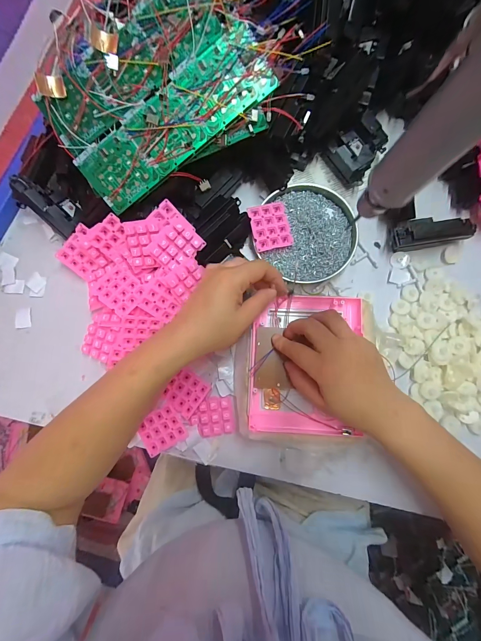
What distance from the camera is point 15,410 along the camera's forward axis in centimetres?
39.2

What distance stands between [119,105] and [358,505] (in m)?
0.611

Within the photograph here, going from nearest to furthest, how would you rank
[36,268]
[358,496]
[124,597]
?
[124,597] → [358,496] → [36,268]

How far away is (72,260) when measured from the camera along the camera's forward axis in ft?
1.301

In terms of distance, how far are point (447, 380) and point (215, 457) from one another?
31.0cm

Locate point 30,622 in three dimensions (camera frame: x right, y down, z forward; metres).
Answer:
(-0.132, 0.189, 0.181)

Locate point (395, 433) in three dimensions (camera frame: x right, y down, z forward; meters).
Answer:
(0.147, 0.107, 0.273)

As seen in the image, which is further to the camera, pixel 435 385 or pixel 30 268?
pixel 30 268

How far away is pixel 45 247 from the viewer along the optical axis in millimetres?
415

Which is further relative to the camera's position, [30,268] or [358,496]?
[30,268]

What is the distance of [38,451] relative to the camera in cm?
26.7

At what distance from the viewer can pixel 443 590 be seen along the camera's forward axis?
1.745 feet

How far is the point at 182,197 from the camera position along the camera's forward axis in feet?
1.221

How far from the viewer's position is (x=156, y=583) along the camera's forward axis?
0.832ft

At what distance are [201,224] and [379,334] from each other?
0.896ft

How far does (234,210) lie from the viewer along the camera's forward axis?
387 mm

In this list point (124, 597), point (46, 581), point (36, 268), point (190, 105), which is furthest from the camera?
point (36, 268)

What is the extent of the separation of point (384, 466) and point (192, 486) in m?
0.271

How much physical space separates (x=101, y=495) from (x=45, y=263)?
92.2 centimetres

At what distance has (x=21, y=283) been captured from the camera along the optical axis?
1.363 ft

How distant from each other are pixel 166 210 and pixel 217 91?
143 millimetres

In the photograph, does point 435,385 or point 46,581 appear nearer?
point 46,581

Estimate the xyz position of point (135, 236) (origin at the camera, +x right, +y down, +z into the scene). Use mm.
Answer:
(-131, -106, 361)
